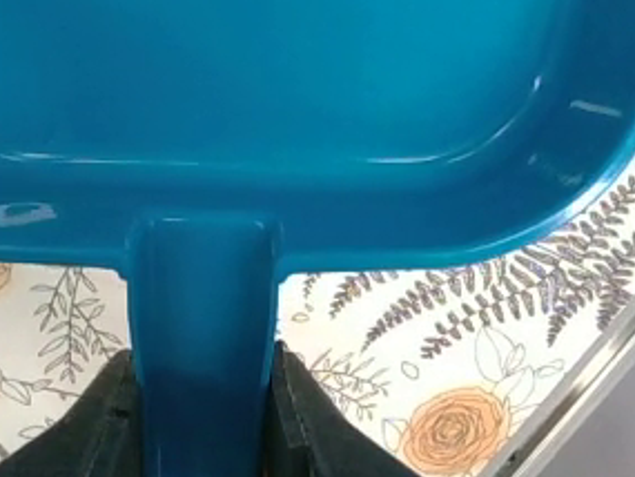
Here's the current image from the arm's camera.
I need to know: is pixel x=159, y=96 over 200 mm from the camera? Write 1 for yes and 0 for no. 0
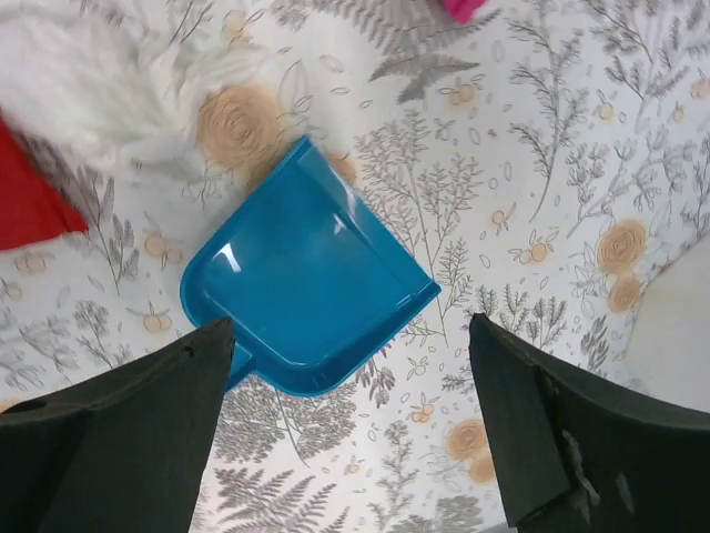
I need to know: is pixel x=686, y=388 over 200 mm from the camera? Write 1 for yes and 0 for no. 1
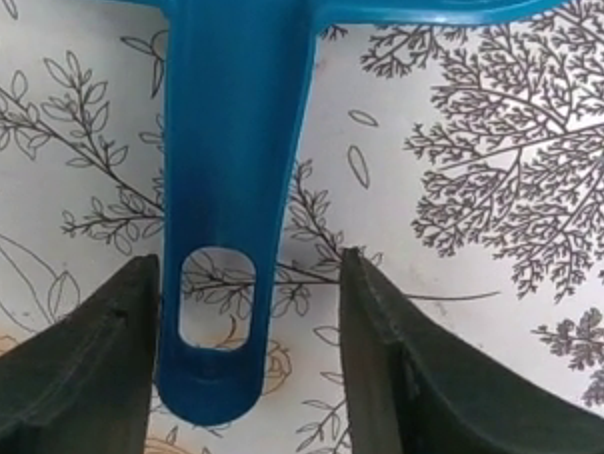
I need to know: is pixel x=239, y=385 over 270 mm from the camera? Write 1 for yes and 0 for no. 0
